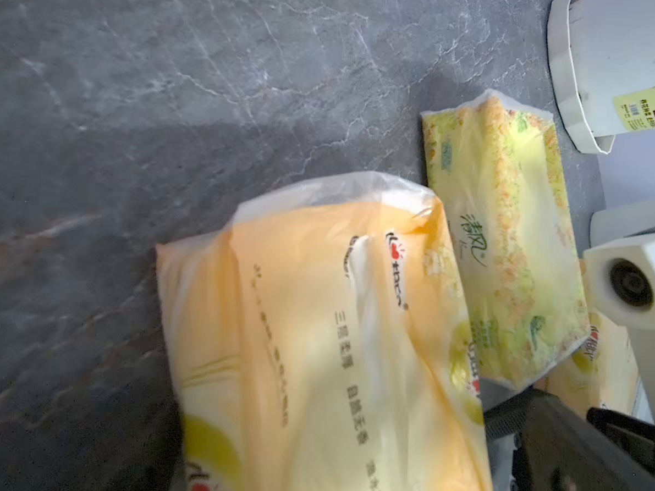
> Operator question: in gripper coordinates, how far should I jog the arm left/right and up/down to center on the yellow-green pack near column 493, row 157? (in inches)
Go 2.7in right and 1.2in up.
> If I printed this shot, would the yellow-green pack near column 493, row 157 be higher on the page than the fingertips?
Yes.
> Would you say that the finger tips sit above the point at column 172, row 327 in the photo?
No.
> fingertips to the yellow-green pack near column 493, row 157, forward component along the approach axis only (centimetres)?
About 9.8cm, forward only.
